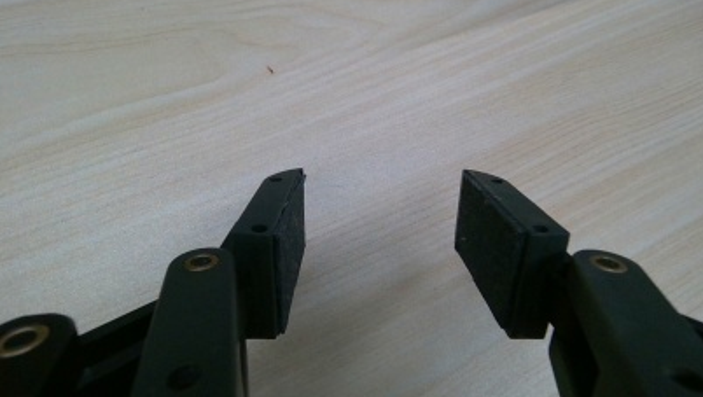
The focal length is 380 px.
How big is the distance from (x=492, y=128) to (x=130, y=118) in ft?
0.448

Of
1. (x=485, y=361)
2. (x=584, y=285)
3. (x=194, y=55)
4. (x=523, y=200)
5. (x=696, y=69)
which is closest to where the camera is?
(x=584, y=285)

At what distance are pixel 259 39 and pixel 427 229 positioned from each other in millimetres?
103

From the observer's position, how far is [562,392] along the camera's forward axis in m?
0.068

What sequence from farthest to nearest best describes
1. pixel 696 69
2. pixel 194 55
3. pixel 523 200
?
1. pixel 696 69
2. pixel 194 55
3. pixel 523 200

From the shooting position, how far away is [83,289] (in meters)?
0.110

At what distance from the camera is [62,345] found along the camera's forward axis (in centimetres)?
5.5

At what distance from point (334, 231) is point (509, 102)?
0.310ft

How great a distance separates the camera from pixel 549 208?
140 mm

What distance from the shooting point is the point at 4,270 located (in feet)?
0.360

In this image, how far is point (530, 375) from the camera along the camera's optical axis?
0.116 metres

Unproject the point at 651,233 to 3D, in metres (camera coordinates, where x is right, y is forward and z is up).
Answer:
(0.113, 0.141, -0.013)

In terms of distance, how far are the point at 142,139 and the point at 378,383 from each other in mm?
112

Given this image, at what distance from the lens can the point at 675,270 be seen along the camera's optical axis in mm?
136

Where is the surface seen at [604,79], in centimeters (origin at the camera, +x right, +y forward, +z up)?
(11.6, 17.1, 5.4)

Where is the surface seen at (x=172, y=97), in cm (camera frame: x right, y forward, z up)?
(-6.6, 14.0, 3.7)

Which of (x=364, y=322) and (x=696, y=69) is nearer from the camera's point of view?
(x=364, y=322)

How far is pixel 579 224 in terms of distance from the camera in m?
0.139

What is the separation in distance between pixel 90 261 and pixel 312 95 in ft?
0.305

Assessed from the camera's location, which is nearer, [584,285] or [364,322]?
[584,285]

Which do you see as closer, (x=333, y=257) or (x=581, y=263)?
(x=581, y=263)

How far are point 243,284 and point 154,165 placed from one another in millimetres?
73

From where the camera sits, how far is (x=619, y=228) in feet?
0.459
